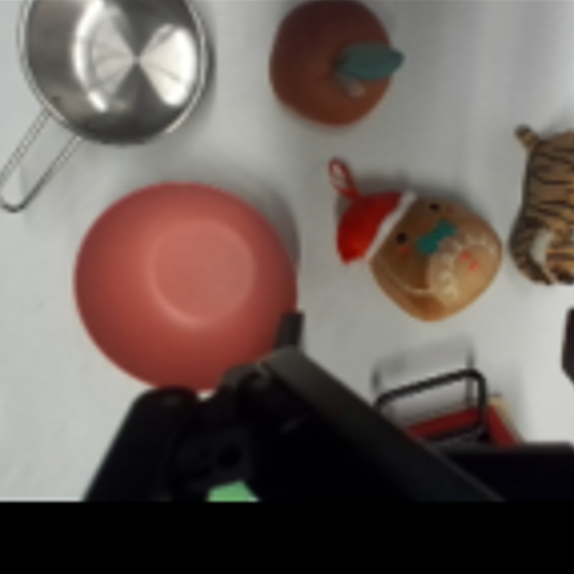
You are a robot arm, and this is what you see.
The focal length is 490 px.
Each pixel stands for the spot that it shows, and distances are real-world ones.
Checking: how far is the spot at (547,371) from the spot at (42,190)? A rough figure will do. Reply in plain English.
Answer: Taking depth into account, the spot at (547,371) and the spot at (42,190) are 0.50 m apart.
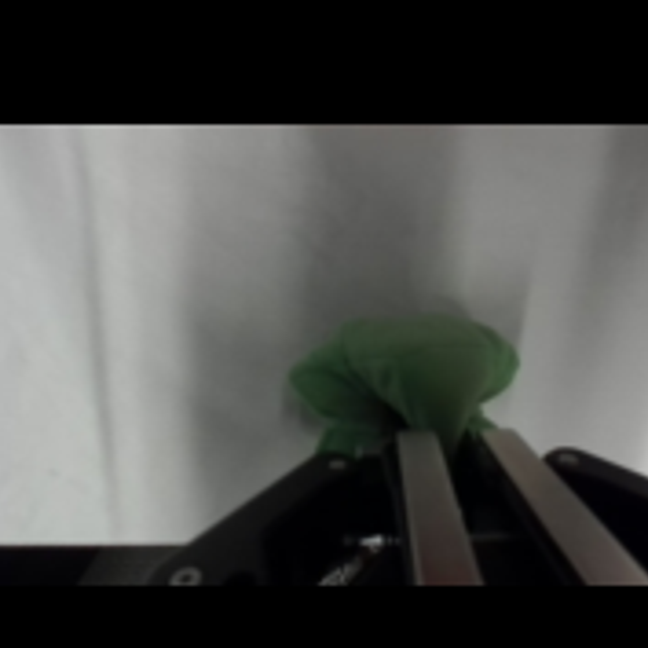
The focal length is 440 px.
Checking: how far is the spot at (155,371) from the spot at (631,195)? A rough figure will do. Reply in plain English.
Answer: Taking depth into account, the spot at (155,371) and the spot at (631,195) are 0.22 m apart.
